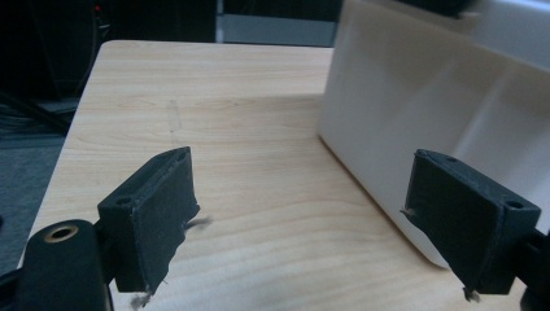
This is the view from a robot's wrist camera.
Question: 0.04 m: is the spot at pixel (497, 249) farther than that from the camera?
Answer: Yes

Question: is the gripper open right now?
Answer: Yes, jaws are apart

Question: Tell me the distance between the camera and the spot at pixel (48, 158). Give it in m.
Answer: 1.013 m

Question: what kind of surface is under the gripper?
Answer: Light wood-grain tabletop

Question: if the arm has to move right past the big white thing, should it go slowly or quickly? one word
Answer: Slowly

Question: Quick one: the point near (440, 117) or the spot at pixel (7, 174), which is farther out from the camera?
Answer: The spot at pixel (7, 174)

